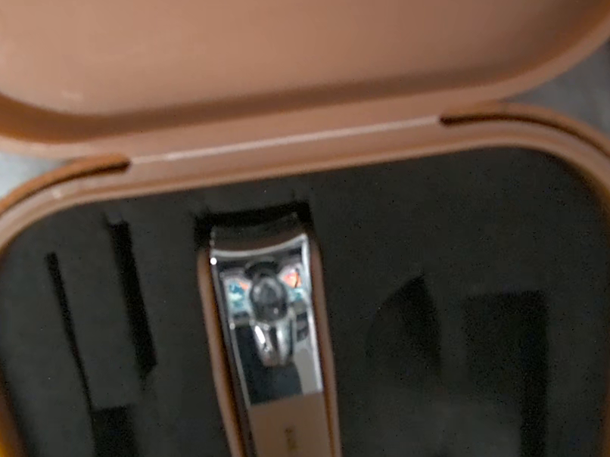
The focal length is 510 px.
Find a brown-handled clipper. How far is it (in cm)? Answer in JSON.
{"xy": [266, 258], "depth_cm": 7.7}
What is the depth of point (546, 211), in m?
0.079
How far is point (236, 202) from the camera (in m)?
0.077
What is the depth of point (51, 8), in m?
0.067
